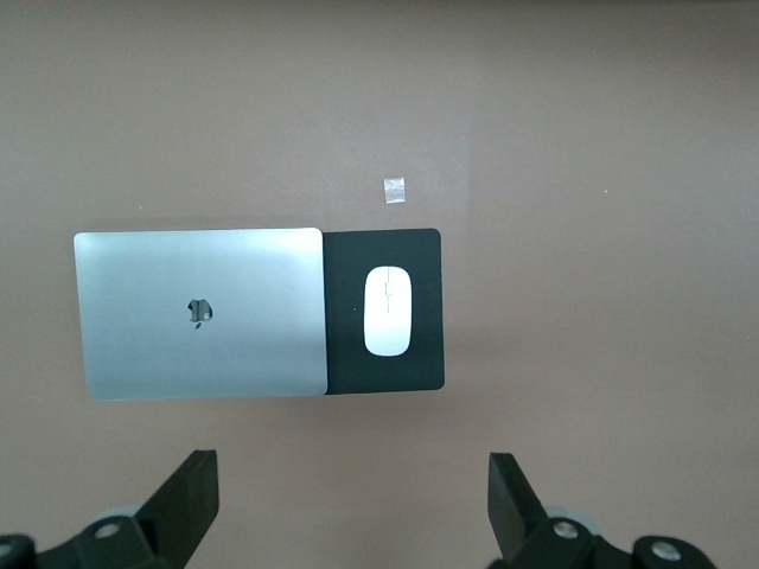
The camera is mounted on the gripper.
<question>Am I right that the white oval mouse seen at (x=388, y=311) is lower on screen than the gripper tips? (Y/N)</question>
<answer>N</answer>
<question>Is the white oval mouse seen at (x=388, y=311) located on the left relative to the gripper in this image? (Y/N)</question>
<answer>N</answer>
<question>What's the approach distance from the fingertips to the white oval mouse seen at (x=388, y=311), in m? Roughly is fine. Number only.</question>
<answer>0.42</answer>
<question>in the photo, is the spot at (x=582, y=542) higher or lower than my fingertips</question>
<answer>lower</answer>
